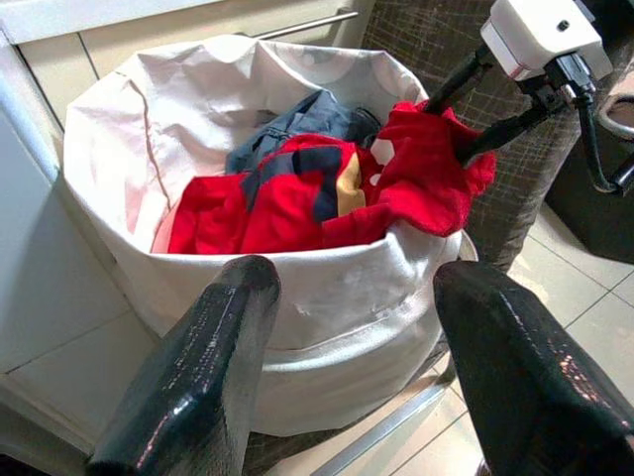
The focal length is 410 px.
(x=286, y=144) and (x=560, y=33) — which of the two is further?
(x=286, y=144)

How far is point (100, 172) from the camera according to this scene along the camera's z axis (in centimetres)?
35.9

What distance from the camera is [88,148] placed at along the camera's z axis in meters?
0.346

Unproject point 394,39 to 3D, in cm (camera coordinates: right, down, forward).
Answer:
(11.3, -30.0, 59.4)

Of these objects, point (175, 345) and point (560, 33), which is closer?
point (175, 345)

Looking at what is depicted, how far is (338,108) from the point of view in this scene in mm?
491

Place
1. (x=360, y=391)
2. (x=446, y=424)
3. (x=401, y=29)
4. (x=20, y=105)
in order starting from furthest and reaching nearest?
(x=446, y=424), (x=401, y=29), (x=360, y=391), (x=20, y=105)

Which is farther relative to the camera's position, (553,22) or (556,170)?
(556,170)

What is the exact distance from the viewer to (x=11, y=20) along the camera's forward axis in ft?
1.262

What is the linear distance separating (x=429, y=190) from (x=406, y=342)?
141mm

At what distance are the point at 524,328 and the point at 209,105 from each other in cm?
51.4

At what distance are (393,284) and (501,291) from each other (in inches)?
8.29

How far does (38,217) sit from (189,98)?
0.798 ft

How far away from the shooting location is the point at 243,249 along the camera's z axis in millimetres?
373

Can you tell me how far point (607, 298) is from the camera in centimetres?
97.4

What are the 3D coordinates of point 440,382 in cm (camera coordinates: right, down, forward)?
(26.4, 31.2, 86.7)

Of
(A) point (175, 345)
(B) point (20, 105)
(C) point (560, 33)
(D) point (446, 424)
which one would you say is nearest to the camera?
(A) point (175, 345)

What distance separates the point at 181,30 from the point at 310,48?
0.546ft

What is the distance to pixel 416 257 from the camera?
28.6 centimetres

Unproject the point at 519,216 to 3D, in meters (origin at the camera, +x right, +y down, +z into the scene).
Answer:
(0.264, -0.030, 0.524)

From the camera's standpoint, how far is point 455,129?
295 mm

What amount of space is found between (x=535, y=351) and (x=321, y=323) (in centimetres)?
23.0

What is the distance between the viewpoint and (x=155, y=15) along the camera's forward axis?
1.543ft
